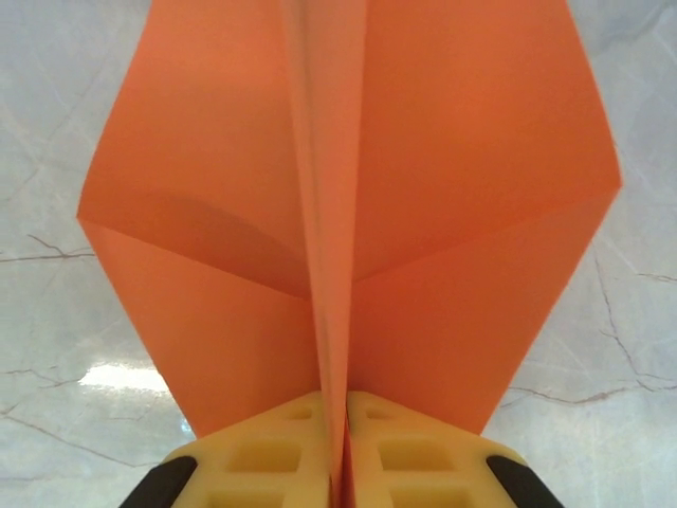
depth to the paper located at (444, 212) (meters) ... 0.084
depth reading for pixel (104, 95) (meters) ... 0.081
pixel (571, 155) z distance from camera (meters) ... 0.086
pixel (25, 324) range from camera (meters) ... 0.089
